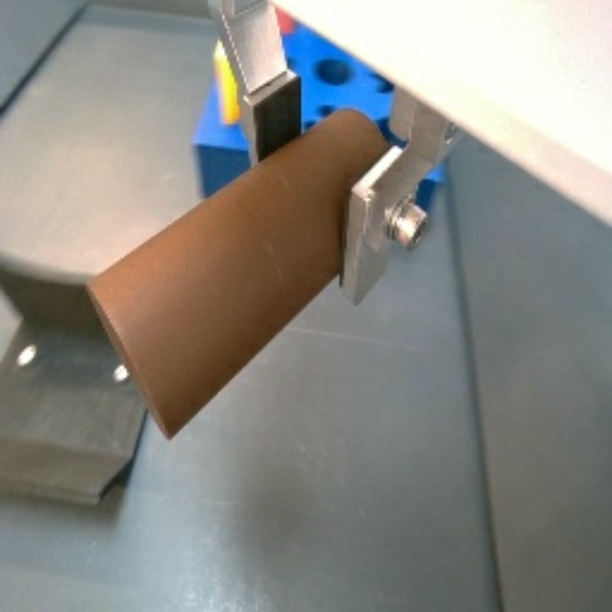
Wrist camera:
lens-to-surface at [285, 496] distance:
25.7 cm.
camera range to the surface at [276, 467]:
26.5 cm.
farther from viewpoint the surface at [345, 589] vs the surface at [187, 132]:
The surface at [187, 132].
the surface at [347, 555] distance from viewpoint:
24.2 cm.
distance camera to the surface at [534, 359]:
26.4 cm.
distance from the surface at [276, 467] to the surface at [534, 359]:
19.3 cm.
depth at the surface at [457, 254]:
36.2 cm.
